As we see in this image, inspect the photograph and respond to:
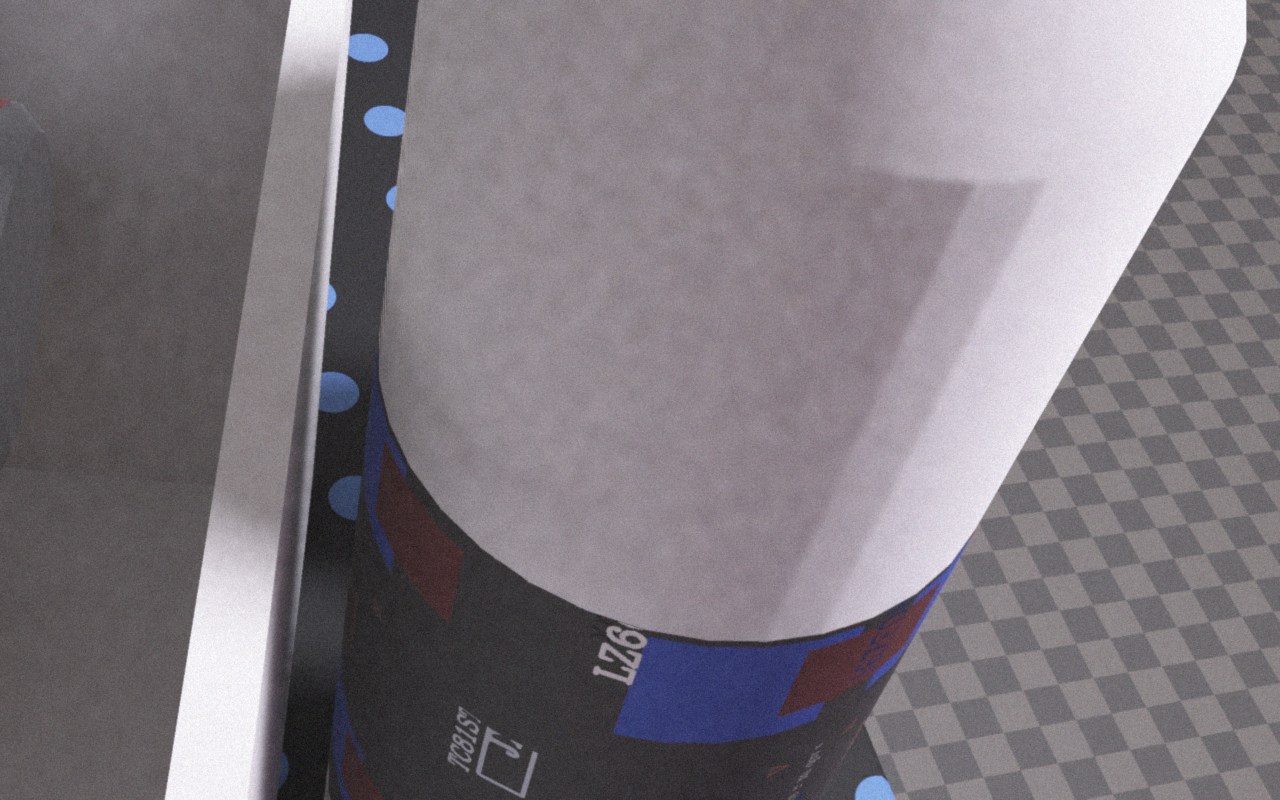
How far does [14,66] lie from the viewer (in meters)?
0.30

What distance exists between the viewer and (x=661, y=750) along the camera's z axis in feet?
0.76

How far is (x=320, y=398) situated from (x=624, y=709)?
21.8 cm

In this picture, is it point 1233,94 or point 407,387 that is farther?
point 1233,94

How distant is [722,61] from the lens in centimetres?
15.2

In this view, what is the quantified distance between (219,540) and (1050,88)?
100 millimetres

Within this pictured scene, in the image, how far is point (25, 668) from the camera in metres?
0.36

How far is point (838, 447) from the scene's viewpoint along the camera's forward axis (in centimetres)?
18.4

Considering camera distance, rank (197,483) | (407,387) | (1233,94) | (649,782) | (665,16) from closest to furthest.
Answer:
1. (665,16)
2. (407,387)
3. (649,782)
4. (197,483)
5. (1233,94)

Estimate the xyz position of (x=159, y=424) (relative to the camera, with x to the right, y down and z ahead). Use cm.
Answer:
(-10.6, 0.5, 38.0)

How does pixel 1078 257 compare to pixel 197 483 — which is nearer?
pixel 1078 257

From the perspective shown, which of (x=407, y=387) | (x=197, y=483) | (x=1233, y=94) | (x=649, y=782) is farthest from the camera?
(x=1233, y=94)

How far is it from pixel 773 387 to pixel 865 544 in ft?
0.11

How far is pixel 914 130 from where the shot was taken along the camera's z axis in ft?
0.50

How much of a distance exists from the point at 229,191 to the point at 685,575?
16.4 cm

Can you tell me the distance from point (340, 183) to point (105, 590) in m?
0.15

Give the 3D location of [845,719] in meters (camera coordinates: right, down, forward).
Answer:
(0.029, 0.046, 0.246)

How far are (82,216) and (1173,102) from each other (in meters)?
0.23

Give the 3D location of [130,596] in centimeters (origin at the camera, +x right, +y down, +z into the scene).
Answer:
(-11.1, 4.3, 37.4)

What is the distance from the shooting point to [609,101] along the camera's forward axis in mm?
158

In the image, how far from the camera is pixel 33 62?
303 millimetres

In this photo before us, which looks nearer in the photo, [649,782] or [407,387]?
[407,387]

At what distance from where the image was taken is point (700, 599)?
0.672 feet
